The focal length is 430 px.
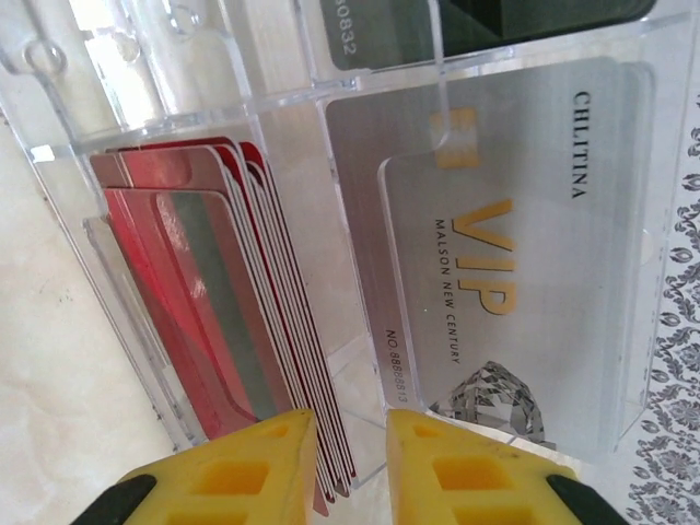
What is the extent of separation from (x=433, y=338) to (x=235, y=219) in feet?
0.188

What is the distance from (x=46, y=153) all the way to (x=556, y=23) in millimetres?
107

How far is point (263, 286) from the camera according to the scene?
0.260ft

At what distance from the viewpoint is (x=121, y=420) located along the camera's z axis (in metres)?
0.123

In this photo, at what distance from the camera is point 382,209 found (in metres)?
0.094

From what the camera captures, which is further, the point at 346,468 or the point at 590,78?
the point at 346,468

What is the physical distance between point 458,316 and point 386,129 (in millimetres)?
45

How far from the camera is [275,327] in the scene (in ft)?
0.272

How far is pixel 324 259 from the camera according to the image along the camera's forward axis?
6.21 inches

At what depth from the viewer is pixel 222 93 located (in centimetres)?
12.0

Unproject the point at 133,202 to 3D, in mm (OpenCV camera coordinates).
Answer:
(-47, -14, 92)

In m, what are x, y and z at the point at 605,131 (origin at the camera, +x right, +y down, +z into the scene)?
(0.041, -0.022, 0.069)

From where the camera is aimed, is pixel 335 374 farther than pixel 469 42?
Yes

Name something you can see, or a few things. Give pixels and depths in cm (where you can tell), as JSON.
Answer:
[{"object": "silver VIP card", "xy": [492, 252], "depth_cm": 8.8}, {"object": "clear box", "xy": [328, 98]}, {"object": "dark card", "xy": [372, 27], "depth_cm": 7.7}]

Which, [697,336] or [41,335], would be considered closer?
[41,335]

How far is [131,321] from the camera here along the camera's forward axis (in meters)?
0.117

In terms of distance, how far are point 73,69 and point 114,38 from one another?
0.48 inches

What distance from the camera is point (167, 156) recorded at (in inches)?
3.11
